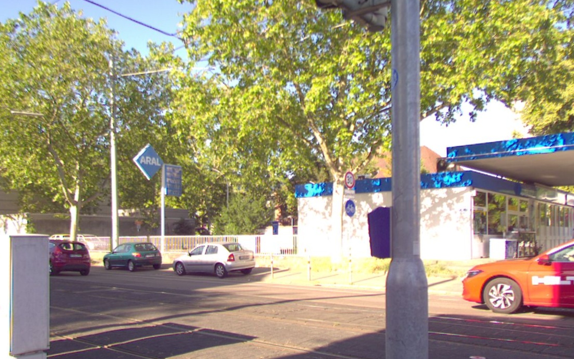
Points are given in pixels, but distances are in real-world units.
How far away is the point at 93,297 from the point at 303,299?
5118 millimetres

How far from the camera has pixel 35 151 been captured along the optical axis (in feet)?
111

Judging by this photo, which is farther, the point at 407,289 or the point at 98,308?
the point at 407,289

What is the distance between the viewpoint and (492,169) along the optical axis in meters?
26.6

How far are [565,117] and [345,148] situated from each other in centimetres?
3903

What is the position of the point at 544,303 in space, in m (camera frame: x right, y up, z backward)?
(4.53, -2.13, -9.21)

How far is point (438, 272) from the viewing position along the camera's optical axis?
61.0 ft

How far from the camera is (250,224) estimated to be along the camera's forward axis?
3175cm

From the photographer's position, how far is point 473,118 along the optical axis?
21195 millimetres

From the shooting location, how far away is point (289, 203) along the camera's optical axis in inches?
2336

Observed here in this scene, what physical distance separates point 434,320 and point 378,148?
12732mm

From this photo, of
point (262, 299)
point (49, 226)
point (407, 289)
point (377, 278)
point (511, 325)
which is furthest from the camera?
point (49, 226)

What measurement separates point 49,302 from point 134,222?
48.8 meters

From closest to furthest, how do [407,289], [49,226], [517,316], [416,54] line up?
[416,54], [517,316], [407,289], [49,226]

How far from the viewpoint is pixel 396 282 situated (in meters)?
17.5

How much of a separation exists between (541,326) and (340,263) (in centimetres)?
1363

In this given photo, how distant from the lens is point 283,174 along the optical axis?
59.4 m

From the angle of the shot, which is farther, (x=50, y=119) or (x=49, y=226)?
(x=49, y=226)

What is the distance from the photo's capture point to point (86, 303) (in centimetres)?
1072

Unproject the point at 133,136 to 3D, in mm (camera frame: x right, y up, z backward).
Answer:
(-9359, 2485, -31759)

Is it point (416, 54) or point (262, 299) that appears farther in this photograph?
point (262, 299)

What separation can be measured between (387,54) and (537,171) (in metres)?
28.3

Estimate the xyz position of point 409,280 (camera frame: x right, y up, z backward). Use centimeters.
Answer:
(419, -337, -1767)
